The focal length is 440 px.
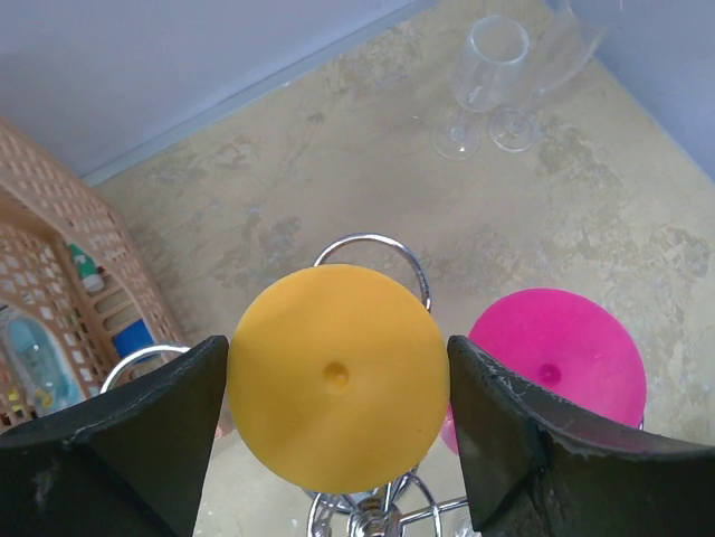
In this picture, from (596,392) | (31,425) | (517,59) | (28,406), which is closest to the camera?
(31,425)

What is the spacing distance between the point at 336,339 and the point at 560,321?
111 mm

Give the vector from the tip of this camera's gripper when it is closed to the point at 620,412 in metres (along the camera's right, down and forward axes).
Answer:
(0.113, 0.032, 0.027)

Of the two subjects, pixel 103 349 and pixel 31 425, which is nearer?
pixel 31 425

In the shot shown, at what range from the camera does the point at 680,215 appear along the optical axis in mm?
583

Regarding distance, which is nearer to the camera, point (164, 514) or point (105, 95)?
point (164, 514)

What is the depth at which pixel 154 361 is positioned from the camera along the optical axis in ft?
1.635

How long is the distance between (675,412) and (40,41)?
0.794 metres

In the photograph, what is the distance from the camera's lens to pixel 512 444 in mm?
85

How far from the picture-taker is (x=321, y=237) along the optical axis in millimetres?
551

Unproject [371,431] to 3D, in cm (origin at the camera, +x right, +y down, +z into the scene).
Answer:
(0.3, 4.8, 13.0)

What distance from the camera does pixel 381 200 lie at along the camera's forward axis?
22.37 inches

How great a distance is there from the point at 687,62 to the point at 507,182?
29.4 cm

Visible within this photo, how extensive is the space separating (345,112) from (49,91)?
1.122ft

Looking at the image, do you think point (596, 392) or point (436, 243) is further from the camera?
point (436, 243)

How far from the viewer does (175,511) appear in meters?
0.100

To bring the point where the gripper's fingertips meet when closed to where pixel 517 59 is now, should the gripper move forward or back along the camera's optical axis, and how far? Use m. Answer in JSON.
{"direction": "forward", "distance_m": 0.269}

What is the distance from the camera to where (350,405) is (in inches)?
5.21

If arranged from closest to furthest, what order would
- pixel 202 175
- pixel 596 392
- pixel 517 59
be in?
pixel 596 392 → pixel 517 59 → pixel 202 175

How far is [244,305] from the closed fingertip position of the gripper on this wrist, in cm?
40.0

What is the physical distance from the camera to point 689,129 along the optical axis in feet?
2.025

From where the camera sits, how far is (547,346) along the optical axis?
19.0 cm

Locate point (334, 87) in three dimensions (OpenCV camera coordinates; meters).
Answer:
(-0.040, -0.259, 0.610)

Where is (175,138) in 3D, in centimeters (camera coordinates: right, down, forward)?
(-25.1, -18.0, 58.0)

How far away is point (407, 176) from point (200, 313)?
1.034ft

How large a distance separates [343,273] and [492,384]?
0.062m

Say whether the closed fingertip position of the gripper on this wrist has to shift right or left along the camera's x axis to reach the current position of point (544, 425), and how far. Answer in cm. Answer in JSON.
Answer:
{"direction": "right", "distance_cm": 3.9}
